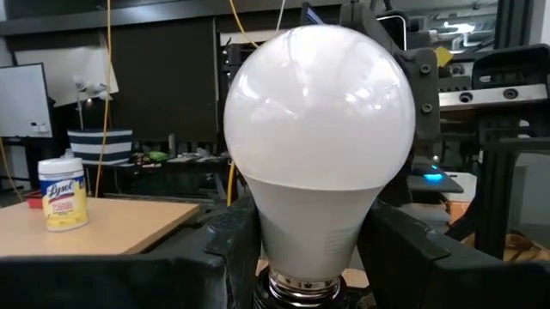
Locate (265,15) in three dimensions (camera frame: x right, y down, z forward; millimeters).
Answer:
(-126, -1448, 2814)

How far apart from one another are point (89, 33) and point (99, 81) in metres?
0.560

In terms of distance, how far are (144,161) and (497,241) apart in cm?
211.4

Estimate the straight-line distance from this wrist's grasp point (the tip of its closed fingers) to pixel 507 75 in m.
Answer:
0.146

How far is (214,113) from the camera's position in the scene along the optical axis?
319.6 centimetres

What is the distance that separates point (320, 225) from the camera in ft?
0.253

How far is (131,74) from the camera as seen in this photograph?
323.2 centimetres

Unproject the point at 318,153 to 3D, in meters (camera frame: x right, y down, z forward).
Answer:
(0.010, -0.001, 0.068)

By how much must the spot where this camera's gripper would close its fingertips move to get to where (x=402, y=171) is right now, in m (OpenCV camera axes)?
(0.086, -0.008, 0.102)

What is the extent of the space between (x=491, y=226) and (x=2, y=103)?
4.371 metres

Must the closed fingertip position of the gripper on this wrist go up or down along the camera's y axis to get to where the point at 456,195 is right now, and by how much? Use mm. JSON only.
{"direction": "down", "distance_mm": 88}

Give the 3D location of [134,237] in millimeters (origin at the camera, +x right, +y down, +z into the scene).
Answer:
(-401, 226, 774)

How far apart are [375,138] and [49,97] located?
4.014 m

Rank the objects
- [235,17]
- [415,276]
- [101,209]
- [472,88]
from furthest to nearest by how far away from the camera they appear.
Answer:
1. [235,17]
2. [101,209]
3. [472,88]
4. [415,276]

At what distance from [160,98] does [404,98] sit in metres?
3.519

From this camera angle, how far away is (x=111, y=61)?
3239mm

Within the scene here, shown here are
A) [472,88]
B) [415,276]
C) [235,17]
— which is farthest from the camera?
[235,17]

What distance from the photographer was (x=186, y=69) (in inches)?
124.07

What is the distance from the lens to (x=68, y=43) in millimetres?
3258

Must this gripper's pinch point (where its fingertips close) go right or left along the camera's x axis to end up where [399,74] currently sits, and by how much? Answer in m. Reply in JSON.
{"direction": "right", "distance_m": 0.023}

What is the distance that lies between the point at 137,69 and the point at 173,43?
526 millimetres

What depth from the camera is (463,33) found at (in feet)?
9.845

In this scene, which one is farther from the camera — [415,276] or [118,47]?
[118,47]

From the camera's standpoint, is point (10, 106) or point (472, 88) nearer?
point (472, 88)

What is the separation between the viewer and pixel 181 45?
10.214 ft

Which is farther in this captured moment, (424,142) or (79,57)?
(79,57)

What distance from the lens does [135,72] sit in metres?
3.223
